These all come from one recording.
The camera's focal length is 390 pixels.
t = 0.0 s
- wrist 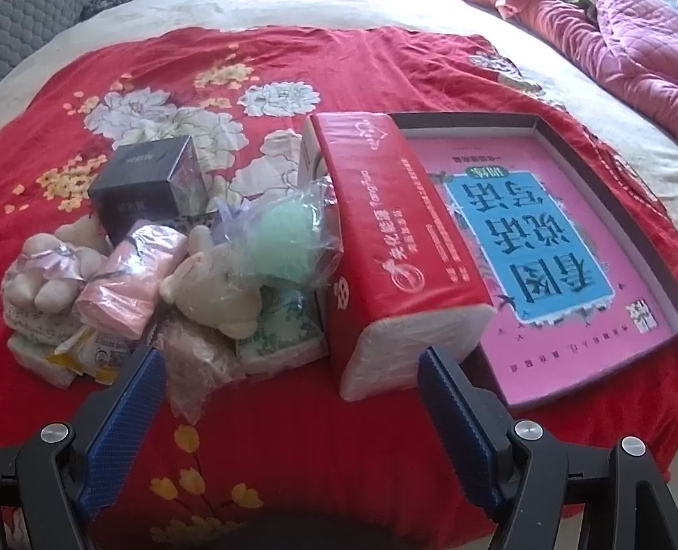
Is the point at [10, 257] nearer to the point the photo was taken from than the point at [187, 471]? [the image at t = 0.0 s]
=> no
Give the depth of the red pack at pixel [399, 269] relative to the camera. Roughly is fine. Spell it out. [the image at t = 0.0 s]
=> nineteen centimetres
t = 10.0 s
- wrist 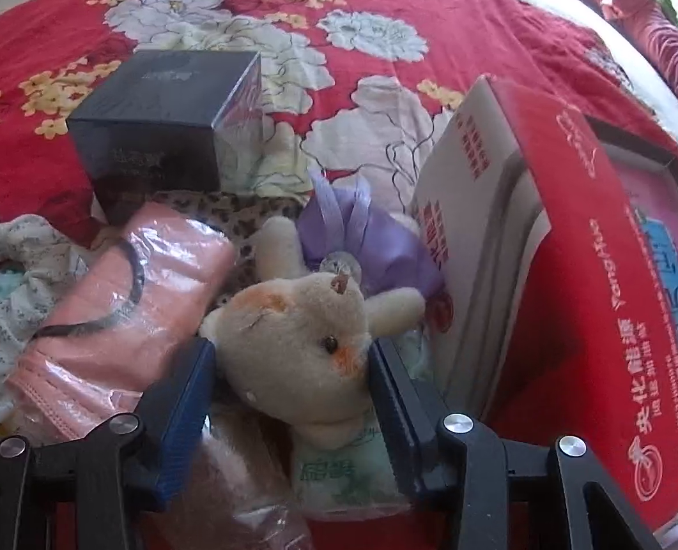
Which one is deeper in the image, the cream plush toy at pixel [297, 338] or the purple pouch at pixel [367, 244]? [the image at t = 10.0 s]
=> the purple pouch
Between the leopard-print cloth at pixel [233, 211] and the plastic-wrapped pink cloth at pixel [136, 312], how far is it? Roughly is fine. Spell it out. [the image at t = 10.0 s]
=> seven centimetres
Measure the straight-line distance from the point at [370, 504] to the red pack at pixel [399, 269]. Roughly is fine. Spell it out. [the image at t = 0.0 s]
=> fifteen centimetres
